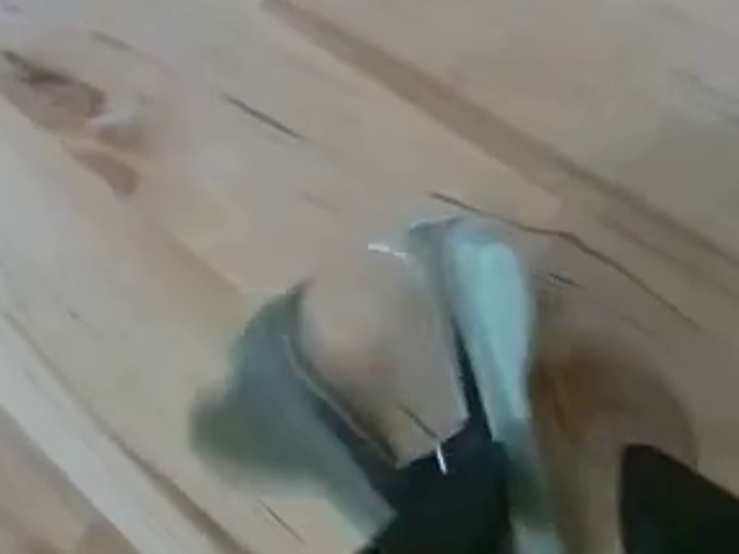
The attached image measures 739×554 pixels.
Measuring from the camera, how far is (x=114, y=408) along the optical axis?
15.5 cm

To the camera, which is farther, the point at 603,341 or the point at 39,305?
the point at 39,305

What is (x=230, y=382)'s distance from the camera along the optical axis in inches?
5.82

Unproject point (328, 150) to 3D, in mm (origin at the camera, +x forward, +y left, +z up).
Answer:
(156, 7, 23)

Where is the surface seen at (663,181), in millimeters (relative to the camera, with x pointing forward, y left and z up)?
(130, -47, 15)

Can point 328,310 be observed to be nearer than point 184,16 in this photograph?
Yes

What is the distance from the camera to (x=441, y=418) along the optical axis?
13.1 cm

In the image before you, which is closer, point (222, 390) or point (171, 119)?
point (222, 390)

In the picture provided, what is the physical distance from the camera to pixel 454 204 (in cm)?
14.3

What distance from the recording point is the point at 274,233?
0.507ft

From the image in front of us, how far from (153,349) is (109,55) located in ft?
0.216

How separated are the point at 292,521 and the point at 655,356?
0.063 meters

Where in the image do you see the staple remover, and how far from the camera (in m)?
(498, 346), 0.128 m

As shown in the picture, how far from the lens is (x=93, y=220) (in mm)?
171

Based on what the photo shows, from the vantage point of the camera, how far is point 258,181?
160 millimetres

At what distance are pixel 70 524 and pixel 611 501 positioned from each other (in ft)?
0.307

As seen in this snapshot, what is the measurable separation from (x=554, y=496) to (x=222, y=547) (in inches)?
2.19

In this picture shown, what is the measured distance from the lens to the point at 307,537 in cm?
13.3
